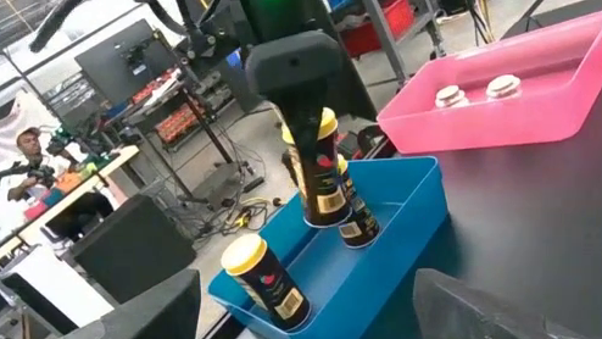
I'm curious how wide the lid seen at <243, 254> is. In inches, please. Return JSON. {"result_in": 1.9}
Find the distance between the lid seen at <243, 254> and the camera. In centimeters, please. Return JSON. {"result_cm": 40.3}
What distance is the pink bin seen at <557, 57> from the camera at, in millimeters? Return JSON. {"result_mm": 535}
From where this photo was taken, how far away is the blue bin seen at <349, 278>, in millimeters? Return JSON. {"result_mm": 353}
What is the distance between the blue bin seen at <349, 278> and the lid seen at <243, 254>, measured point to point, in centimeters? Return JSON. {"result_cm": 11.1}
